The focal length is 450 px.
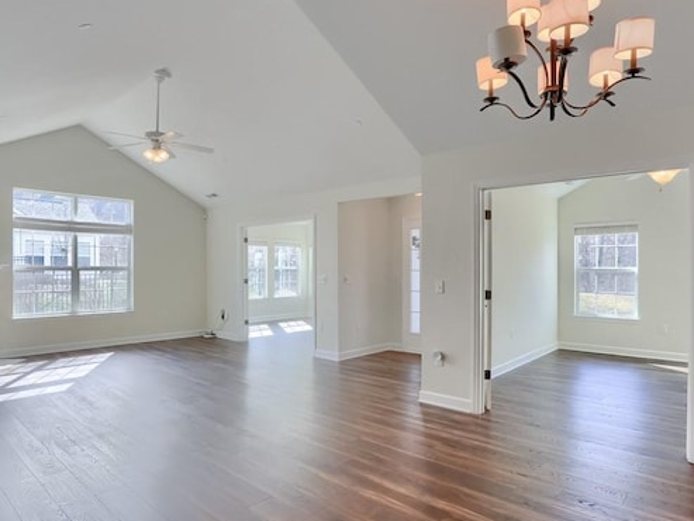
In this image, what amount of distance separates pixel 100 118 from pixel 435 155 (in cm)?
525

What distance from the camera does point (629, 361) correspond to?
6.36m

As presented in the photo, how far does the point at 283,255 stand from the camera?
1133cm

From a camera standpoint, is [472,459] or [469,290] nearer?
[472,459]

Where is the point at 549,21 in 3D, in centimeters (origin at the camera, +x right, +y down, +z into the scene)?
(81, -95, 180)

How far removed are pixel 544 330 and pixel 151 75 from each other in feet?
20.7

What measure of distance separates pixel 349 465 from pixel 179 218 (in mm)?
6801

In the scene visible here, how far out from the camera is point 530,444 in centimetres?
337

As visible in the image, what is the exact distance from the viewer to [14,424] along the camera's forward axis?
12.5 ft

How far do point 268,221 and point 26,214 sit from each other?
365 centimetres

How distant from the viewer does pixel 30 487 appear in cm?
269

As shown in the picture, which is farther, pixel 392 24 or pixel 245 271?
pixel 245 271

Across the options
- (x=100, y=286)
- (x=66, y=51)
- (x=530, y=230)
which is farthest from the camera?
(x=100, y=286)

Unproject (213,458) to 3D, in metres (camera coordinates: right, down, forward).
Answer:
(-0.93, 1.38, 3.13)

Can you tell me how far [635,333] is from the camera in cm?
668

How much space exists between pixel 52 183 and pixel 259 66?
15.0 ft

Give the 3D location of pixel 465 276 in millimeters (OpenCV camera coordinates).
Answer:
(1080, 150, 4098)

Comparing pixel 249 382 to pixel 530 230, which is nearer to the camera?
pixel 249 382

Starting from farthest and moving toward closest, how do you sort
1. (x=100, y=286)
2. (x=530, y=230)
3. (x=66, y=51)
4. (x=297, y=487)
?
(x=100, y=286)
(x=530, y=230)
(x=66, y=51)
(x=297, y=487)

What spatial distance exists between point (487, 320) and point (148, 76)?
14.3 feet

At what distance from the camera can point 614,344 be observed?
22.5 feet

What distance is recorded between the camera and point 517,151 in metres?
3.80

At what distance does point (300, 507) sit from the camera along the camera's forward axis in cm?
247
